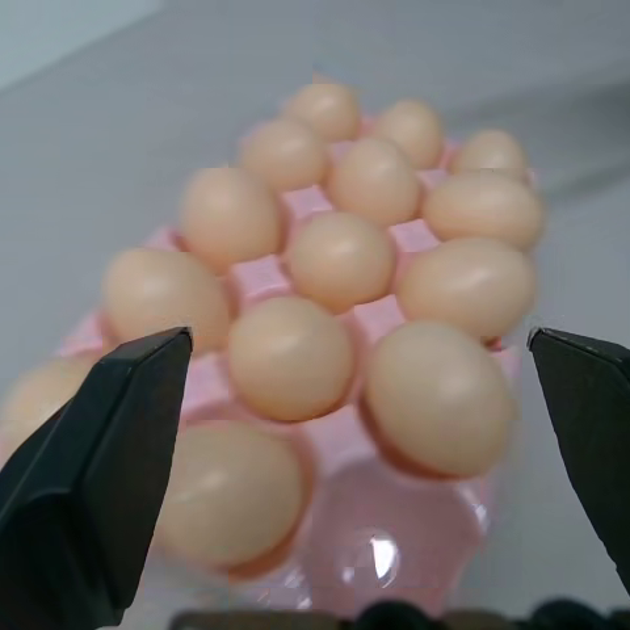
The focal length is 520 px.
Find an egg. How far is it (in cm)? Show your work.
Location: (290, 351)
Endpoints: (227, 358), (353, 358)
Span in pixels = 353 - 227 = 126 px
Actual span ~ 3.9 cm
Distance from the camera = focal length * actual span / span in pixels = 520 * 3.9 / 126 = 16.1 cm
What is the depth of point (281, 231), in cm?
20.4
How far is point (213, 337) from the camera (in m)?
0.166
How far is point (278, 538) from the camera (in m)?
0.132
